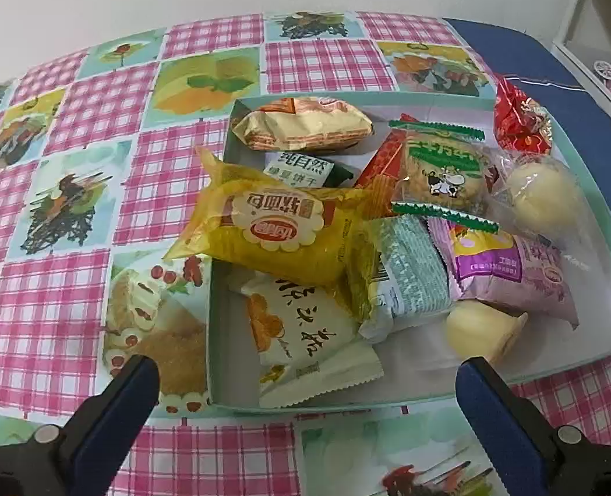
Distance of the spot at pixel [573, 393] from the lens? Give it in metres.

0.172 metres

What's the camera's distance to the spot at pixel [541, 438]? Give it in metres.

0.060 metres

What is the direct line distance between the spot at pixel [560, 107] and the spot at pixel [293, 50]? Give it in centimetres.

32.2 centimetres

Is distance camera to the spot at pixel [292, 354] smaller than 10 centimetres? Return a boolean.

False

